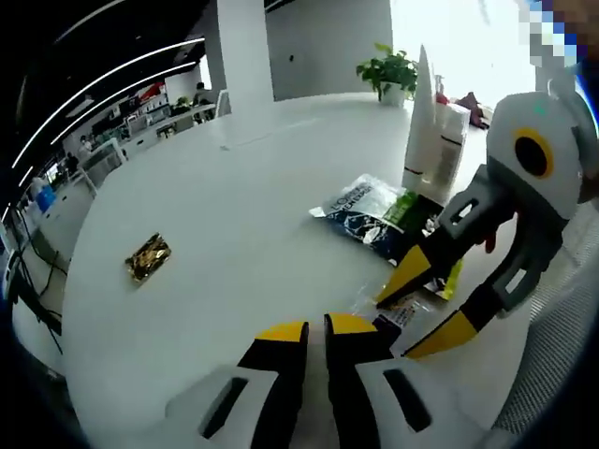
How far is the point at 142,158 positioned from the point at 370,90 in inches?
101.91

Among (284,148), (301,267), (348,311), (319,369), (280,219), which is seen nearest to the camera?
(319,369)

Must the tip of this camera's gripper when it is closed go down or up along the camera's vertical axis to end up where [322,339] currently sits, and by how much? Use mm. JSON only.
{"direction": "down", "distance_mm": 27}

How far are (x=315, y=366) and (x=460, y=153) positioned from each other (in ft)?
0.832

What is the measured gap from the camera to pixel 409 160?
20.3 centimetres

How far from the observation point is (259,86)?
2.279 m

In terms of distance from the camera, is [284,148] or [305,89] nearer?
[284,148]

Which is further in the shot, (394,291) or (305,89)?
(305,89)

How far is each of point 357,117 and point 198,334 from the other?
66.0cm

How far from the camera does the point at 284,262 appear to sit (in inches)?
6.62

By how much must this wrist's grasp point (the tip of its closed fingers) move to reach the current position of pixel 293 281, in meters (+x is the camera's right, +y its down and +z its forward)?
(-0.006, -0.005, 0.029)

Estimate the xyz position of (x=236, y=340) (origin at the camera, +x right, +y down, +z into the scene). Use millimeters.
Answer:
(-48, 83, 117)

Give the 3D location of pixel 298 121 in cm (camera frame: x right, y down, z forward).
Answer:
(-1.8, -30.4, 53.0)

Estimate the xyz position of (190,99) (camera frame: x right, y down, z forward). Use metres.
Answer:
(-2.922, -3.205, 3.733)

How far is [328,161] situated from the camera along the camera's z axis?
12.07 inches

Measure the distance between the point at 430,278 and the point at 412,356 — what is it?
53mm

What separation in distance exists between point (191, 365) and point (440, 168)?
1.018 feet

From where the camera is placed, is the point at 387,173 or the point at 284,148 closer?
the point at 387,173

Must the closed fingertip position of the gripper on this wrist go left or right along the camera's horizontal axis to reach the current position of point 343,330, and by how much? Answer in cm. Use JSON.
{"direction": "right", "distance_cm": 2.0}

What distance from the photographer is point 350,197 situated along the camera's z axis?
8.84 inches

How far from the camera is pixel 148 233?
20.9 centimetres

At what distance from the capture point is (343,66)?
204.4 centimetres

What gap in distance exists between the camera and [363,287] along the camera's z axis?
0.144 meters

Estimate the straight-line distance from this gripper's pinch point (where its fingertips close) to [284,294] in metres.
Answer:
0.025

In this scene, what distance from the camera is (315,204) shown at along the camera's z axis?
0.736 feet

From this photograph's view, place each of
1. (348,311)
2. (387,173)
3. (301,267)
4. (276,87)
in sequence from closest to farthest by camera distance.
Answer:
(348,311) < (301,267) < (387,173) < (276,87)

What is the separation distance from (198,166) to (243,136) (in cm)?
17.1
